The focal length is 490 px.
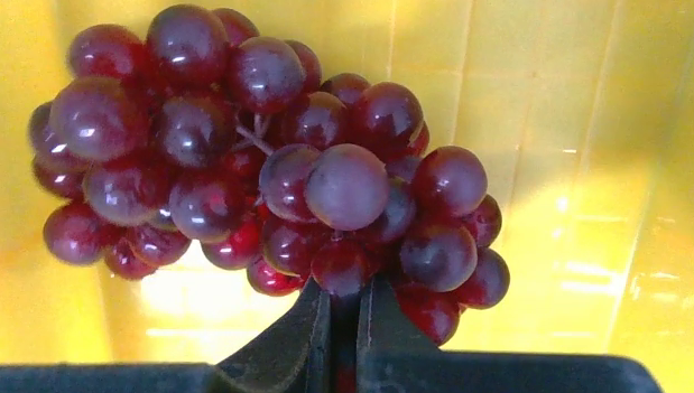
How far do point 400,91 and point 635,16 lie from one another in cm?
9.9

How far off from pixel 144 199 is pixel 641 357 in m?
0.20

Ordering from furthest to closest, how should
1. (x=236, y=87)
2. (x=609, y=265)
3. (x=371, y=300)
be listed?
(x=609, y=265) > (x=236, y=87) > (x=371, y=300)

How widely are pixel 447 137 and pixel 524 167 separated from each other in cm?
3.3

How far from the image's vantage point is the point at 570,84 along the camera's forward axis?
0.18 meters

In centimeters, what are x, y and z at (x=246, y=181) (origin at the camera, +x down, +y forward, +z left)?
(-0.4, 13.8, 2.8)

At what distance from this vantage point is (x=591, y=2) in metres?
0.17

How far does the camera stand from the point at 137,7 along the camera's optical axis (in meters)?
0.16

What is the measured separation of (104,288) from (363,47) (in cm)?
13.6

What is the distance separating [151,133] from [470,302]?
95 mm

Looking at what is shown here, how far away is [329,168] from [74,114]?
0.190ft

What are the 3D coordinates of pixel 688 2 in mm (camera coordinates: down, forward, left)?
(-69, 169, -122)

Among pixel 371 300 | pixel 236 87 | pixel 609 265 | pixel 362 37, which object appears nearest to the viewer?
pixel 371 300

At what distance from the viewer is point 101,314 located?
195 mm

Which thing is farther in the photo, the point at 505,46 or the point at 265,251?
the point at 505,46

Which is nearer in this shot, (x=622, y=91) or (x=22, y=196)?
(x=22, y=196)

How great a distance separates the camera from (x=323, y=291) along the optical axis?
118 mm

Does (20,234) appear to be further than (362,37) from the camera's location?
No

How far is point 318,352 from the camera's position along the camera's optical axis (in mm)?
86

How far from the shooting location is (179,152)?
0.402 ft

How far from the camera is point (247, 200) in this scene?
138 mm

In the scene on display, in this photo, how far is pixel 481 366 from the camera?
33 mm

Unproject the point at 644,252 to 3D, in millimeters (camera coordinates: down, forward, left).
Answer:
(23, 195, -124)
